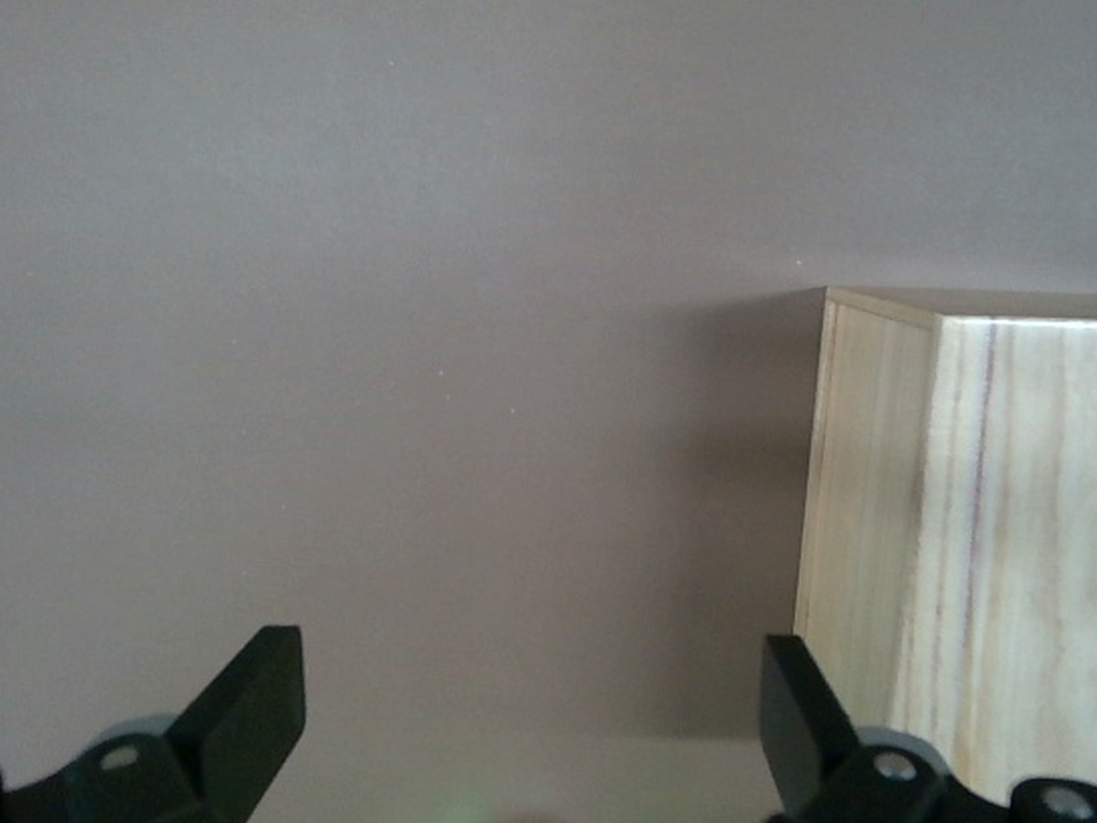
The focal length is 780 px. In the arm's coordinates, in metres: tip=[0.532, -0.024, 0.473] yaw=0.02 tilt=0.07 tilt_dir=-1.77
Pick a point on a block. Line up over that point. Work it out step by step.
Block: at (1007, 602)
Spot straight below the gripper: (578, 371)
Gap right in the picture ≈ 0.250 m
Gap up in the picture ≈ -0.110 m
Picture right, in the arm's axes = (cos(yaw), sin(yaw)) = (cos(0.02), sin(0.02)) = (1.000, 0.020)
Picture up, in the arm's axes = (-sin(yaw), cos(yaw)) = (-0.020, 1.000)
Move = gap right × picture right + gap up × picture up = 0.250 × (1.000, 0.020) + (-0.110) × (-0.020, 1.000) = (0.252, -0.105) m
Target = tip + move = (0.532, -0.024) + (0.252, -0.105) = (0.784, -0.129) m
Length of the move = √(0.252² + (-0.105)²) = 0.273 m
Lined up to begin with (within 0.02 m)? 0.273 ≥ 0.02, so no
